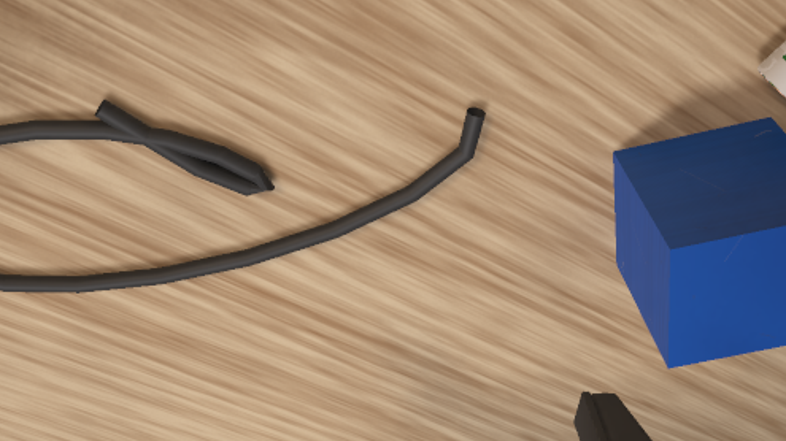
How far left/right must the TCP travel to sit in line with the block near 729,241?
4.6 in right to line up with the block near 729,241.
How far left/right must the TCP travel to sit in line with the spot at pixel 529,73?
3.0 in right to line up with the spot at pixel 529,73.
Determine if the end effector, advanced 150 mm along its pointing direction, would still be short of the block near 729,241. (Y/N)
N
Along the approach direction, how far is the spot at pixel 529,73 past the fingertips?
It's 4.8 in.
